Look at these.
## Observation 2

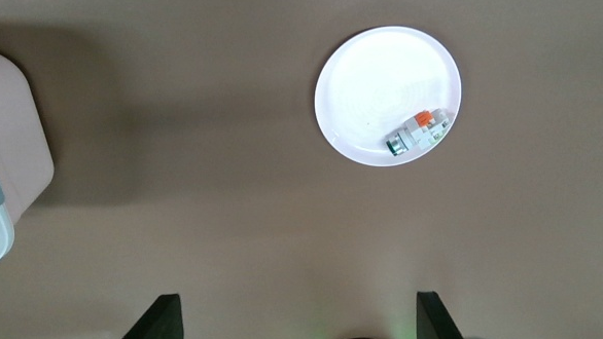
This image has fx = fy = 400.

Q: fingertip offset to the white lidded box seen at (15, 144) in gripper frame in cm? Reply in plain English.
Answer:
That's 33.5 centimetres left, 3.9 centimetres up and 28.8 centimetres forward.
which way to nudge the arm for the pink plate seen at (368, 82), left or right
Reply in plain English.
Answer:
Easy: right.
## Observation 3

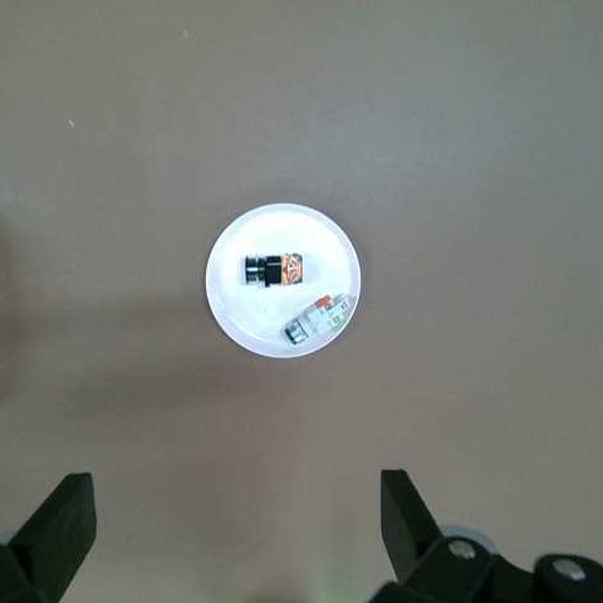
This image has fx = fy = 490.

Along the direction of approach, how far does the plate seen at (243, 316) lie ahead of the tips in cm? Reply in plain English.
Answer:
Looks like 44.0 centimetres.
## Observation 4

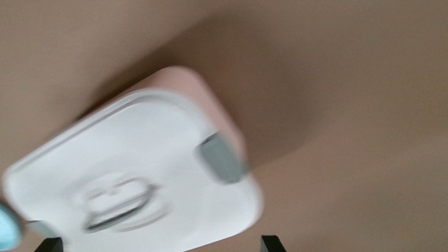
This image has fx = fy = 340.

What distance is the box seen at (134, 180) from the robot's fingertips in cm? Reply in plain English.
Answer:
26.7 centimetres.
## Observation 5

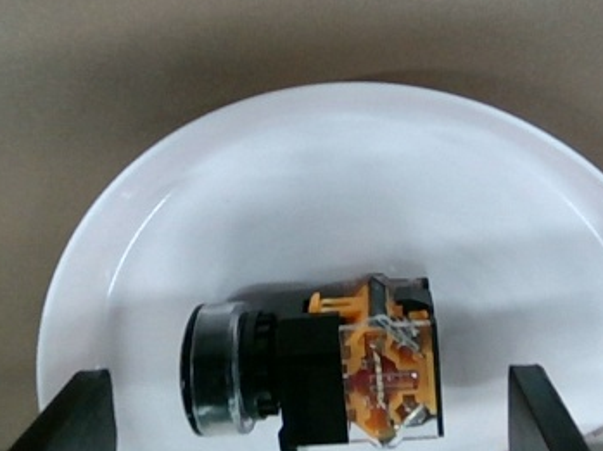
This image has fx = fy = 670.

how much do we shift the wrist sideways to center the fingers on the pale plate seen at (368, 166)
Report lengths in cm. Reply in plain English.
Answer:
That's 1.5 centimetres right.
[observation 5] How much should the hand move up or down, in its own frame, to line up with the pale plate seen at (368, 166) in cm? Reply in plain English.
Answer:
It's 4.9 centimetres up.
